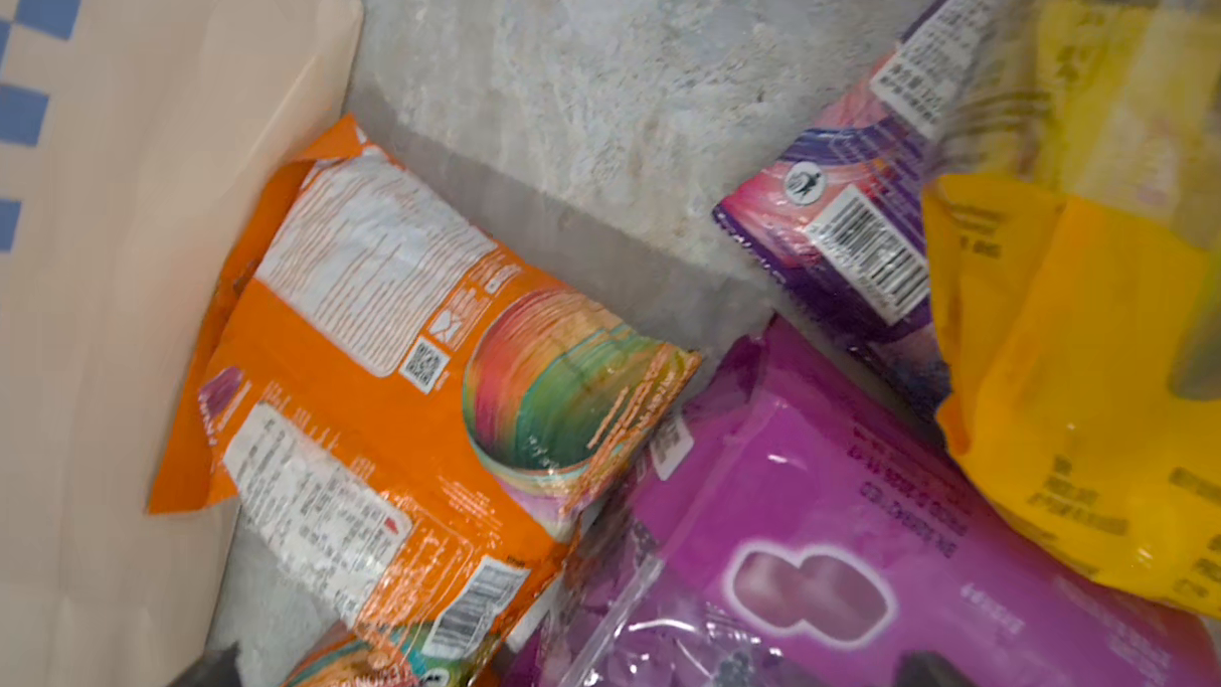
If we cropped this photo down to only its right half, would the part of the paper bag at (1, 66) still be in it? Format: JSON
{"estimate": "no"}
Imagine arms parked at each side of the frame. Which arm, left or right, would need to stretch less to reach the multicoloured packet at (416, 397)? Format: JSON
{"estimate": "left"}
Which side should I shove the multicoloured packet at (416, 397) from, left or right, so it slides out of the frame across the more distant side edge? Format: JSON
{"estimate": "left"}
